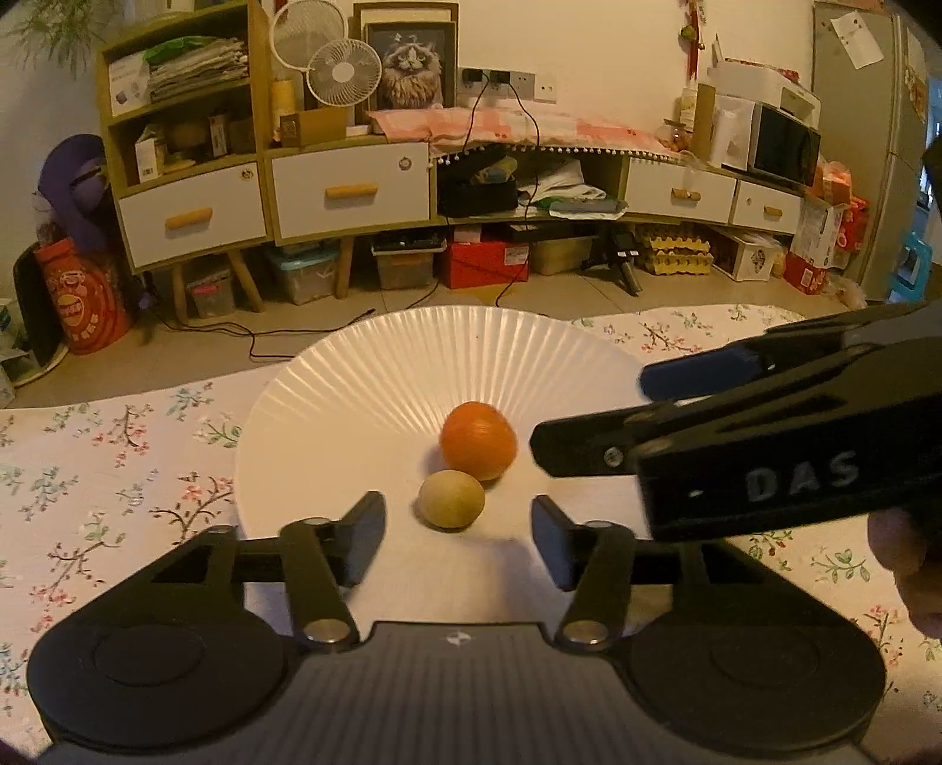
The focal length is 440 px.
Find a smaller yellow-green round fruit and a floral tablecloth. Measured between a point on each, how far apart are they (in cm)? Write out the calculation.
Smaller yellow-green round fruit: pixel (452, 499), depth ≈ 17.3 cm
Floral tablecloth: pixel (118, 471), depth ≈ 20.1 cm
Difference across the image ≈ 19.9 cm
Depth difference = 20.1 - 17.3 = 2.8 cm
Straight-line distance = √(difference across the image² + depth difference²) = √(19.9² + 2.8²) = 20.1 cm
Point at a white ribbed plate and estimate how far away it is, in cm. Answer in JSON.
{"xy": [365, 401], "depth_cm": 22.1}
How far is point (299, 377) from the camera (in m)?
0.207
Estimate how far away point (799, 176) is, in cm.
107.0
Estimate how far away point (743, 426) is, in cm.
7.0
